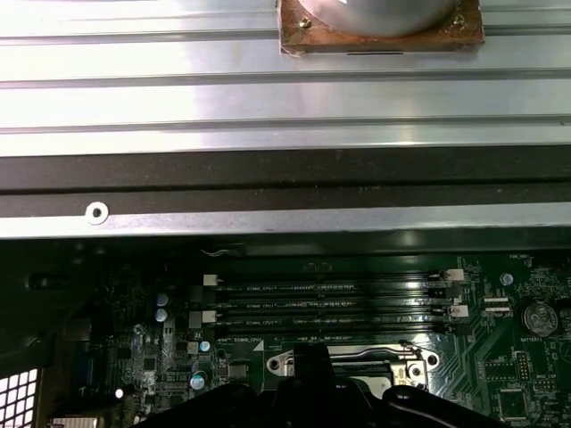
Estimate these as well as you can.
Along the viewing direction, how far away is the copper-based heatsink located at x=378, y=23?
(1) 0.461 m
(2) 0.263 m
(2)
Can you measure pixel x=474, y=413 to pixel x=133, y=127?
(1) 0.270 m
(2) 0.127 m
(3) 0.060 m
(1)
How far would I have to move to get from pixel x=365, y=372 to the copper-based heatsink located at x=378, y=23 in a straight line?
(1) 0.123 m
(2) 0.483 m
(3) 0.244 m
(3)
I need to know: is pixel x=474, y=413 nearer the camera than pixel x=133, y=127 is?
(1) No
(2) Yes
(2)
